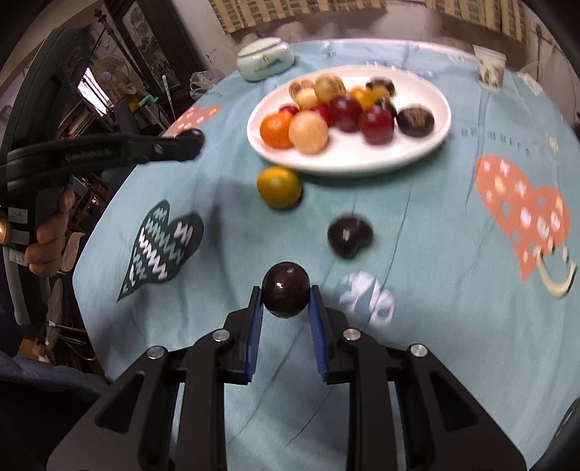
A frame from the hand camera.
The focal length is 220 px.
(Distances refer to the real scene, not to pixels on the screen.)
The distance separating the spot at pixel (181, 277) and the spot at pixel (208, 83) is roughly 1.115 metres.
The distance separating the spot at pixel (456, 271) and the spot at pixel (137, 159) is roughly 0.230 metres.
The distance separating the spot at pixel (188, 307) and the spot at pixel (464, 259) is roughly 0.245 metres.
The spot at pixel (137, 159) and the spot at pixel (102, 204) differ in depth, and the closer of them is the spot at pixel (137, 159).
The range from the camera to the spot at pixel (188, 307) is 0.189 metres.
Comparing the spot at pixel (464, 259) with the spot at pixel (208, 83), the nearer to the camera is the spot at pixel (464, 259).
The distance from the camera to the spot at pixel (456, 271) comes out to 0.134 metres.
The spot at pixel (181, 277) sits 0.209 metres from the camera.
